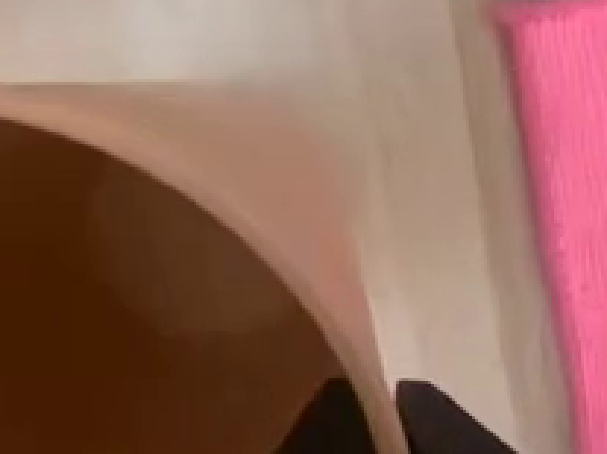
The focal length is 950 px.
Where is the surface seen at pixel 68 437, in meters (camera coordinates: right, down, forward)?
(-0.040, 0.036, 0.162)

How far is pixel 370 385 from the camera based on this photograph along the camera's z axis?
0.268ft

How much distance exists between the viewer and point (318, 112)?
0.207 m

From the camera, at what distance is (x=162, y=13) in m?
0.207

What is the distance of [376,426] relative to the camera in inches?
3.27

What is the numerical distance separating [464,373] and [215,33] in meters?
0.093

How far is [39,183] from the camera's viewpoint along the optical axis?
0.169 meters

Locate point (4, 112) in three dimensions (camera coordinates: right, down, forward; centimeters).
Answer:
(-2.5, -0.9, 8.0)

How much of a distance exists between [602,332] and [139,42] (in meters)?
0.118

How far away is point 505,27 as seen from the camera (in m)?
0.199

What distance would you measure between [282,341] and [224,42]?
0.219 feet

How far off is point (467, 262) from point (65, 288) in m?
0.086

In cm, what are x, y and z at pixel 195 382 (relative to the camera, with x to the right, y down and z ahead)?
(-2.1, 3.0, 18.4)

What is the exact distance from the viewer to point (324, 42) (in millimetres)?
205

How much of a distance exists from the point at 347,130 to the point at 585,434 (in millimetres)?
85

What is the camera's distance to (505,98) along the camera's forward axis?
20.2 centimetres

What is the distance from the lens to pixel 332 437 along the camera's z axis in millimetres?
86

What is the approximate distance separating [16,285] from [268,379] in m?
0.049
